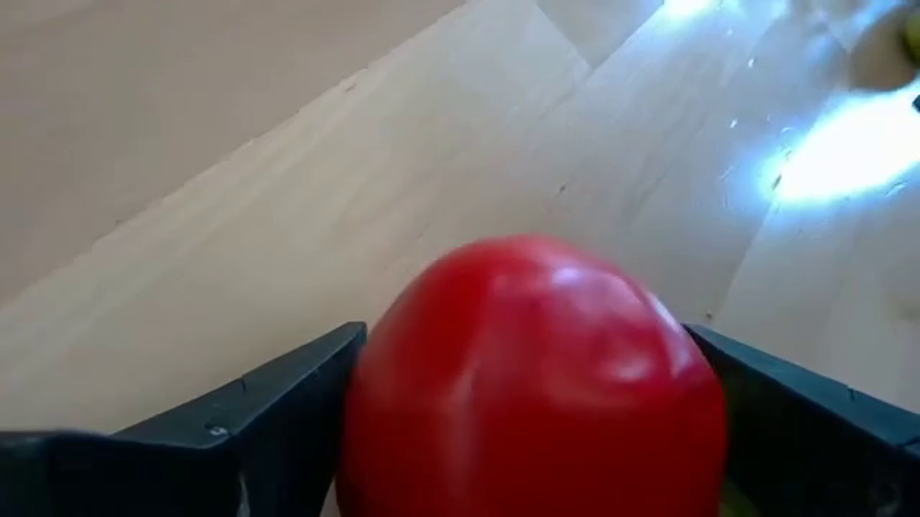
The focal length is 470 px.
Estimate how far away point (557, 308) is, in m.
0.076
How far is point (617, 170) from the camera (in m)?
0.166
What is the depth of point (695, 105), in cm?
19.4
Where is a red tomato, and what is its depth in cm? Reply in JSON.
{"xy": [535, 407], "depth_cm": 6.8}
